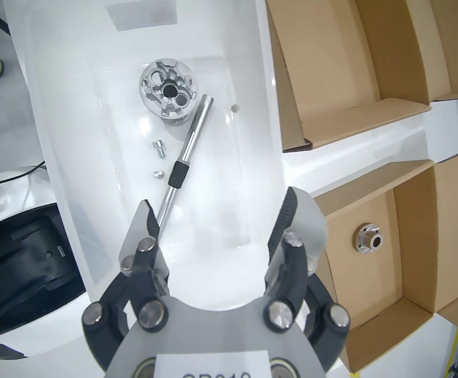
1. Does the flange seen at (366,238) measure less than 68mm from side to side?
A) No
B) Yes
B) Yes
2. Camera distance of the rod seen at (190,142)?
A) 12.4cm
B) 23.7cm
B) 23.7cm
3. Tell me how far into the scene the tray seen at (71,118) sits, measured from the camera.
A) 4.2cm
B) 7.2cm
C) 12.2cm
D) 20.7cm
D) 20.7cm
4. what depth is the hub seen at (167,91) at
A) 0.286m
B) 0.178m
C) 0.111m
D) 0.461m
B) 0.178m
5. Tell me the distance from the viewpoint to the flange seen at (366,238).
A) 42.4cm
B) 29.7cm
B) 29.7cm
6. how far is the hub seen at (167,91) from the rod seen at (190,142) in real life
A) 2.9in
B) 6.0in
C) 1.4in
A) 2.9in
